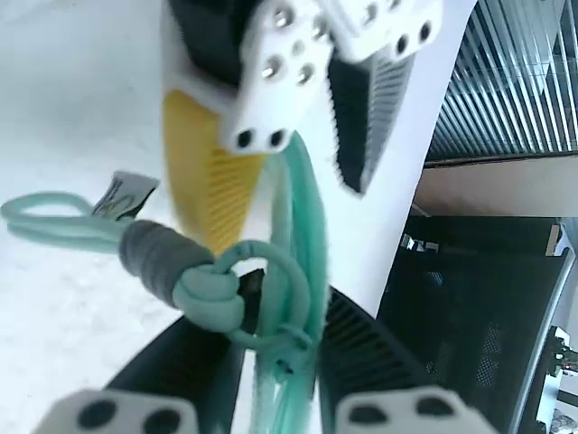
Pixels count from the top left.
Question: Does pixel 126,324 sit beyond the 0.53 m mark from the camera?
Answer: no

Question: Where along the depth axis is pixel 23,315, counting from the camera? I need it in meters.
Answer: 0.260 m

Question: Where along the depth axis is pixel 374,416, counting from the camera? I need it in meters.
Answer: 0.075 m

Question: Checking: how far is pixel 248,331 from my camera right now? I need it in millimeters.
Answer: 111 mm

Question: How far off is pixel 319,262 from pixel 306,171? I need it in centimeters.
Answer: 2.9 cm

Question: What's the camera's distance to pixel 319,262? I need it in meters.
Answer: 0.113 m

